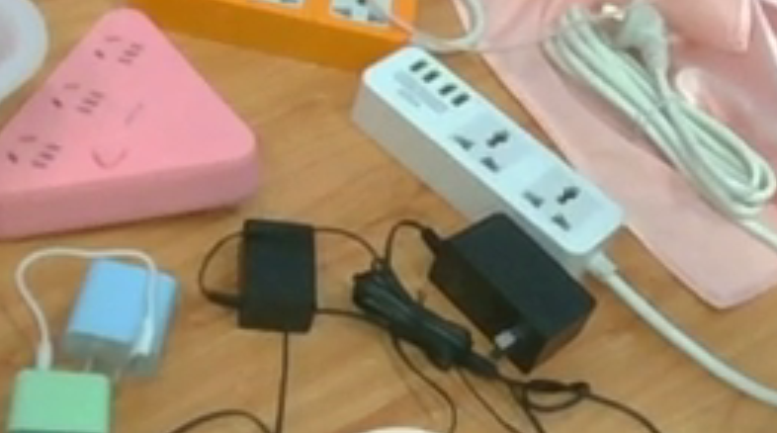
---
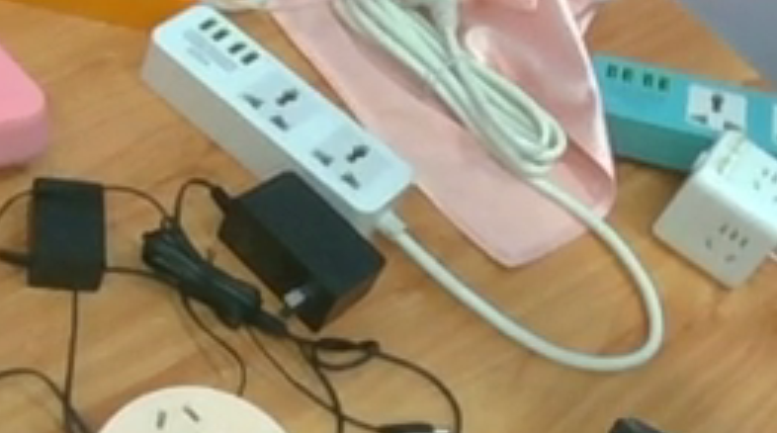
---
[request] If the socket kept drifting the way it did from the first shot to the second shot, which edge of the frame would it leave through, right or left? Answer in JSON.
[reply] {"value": "left"}
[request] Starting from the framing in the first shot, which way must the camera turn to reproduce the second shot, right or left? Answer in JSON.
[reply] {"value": "right"}
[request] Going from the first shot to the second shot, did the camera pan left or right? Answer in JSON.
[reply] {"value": "right"}
